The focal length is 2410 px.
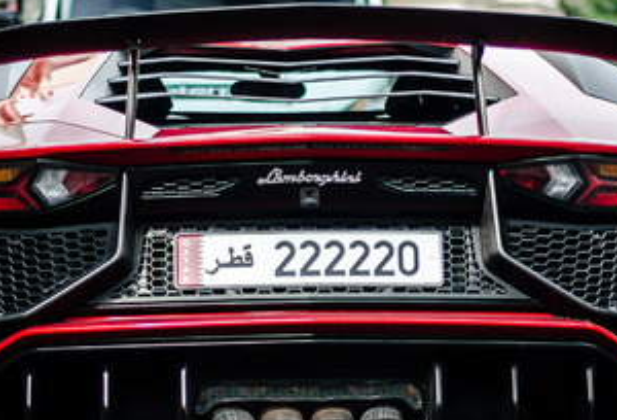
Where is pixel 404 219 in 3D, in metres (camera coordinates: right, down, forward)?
(0.21, 0.02, 5.29)

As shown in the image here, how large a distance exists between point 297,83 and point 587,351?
0.96 m

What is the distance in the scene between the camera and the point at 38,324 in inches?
206

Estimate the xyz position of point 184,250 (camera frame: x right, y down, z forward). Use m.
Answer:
(-0.27, 0.09, 5.24)

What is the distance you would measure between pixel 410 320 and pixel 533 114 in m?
0.65

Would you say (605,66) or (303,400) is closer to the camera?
(303,400)

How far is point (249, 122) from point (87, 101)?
409 mm

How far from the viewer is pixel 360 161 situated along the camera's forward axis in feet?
17.3

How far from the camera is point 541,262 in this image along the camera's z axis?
5.33 meters

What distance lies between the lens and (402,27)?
5510 mm

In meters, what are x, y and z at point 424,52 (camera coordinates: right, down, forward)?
(0.29, -0.39, 5.99)

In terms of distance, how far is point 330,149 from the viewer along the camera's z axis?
5.24m

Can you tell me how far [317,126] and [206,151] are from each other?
281mm

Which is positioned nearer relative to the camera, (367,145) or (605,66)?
(367,145)

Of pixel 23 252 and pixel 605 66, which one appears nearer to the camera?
pixel 23 252

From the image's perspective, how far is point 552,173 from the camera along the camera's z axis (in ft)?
17.5

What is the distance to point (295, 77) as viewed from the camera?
5.69m

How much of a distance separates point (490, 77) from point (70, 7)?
495 centimetres

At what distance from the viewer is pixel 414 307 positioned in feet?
17.2

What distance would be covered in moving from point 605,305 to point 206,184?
3.03 ft

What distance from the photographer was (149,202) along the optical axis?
17.2 feet
